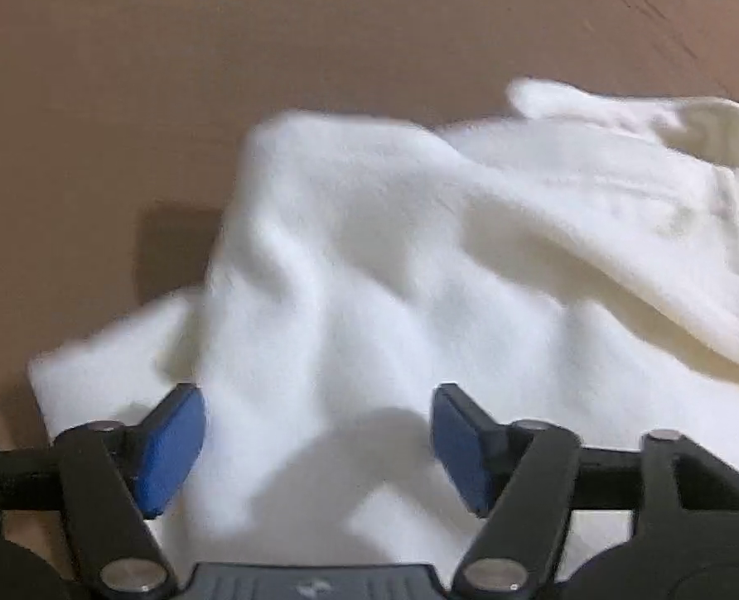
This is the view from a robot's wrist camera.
Tell me: the spot at <172, 40> or the spot at <731, 501>, which is nearer the camera? Answer in a sentence.
In this photo, of the spot at <172, 40> and the spot at <731, 501>, the one closer to the camera is the spot at <731, 501>.
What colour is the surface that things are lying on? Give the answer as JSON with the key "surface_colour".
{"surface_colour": "brown"}
For this image, is the cream-white fleece garment near <509, 271> less than 400 millimeters away from the camera?
Yes
Which is at less depth: the spot at <481, 202> or the spot at <86, 231>? Answer in a sentence.
Looking at the spot at <481, 202> and the spot at <86, 231>, the camera sits closer to the spot at <481, 202>.
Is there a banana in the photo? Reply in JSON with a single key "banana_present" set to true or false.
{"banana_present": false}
What distance is there between the spot at <731, 501> and the cream-white fleece garment near <509, 271>? Answer in a sentence.
The vector from the spot at <731, 501> to the cream-white fleece garment near <509, 271> has a length of 117 millimeters.
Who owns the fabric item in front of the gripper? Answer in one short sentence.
The photo can't show who owns it.
